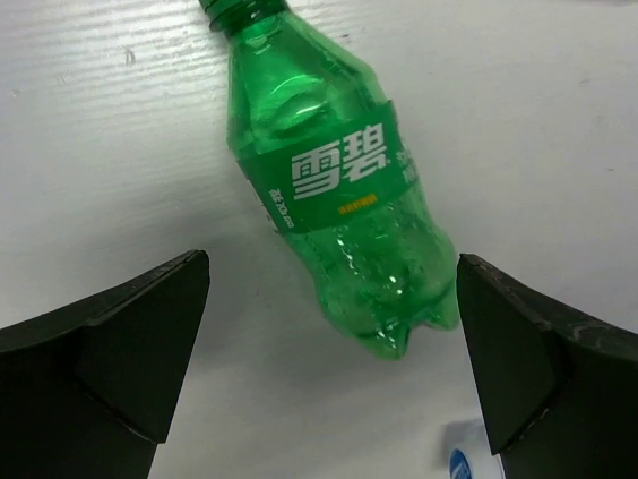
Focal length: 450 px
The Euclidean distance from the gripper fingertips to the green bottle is 4 cm.
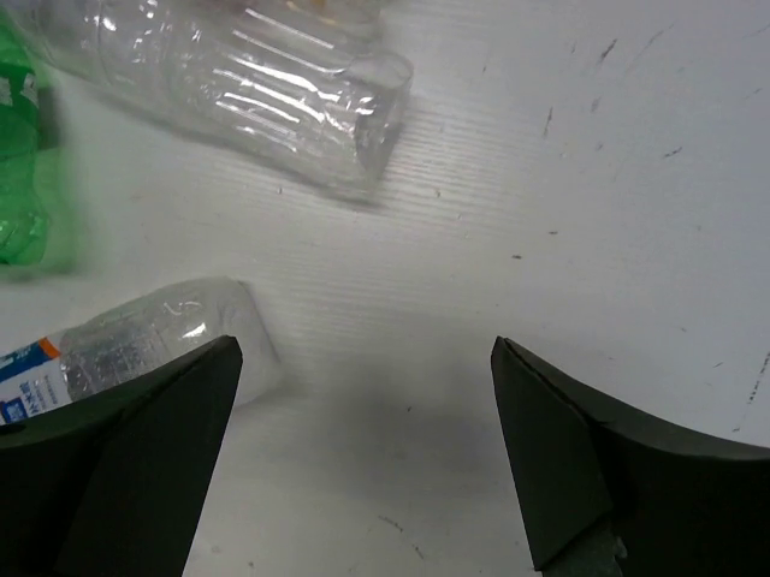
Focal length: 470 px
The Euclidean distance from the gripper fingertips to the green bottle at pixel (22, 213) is 18 cm.
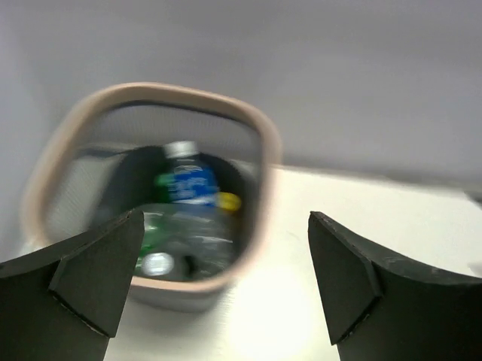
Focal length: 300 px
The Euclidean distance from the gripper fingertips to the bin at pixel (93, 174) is 33 cm.
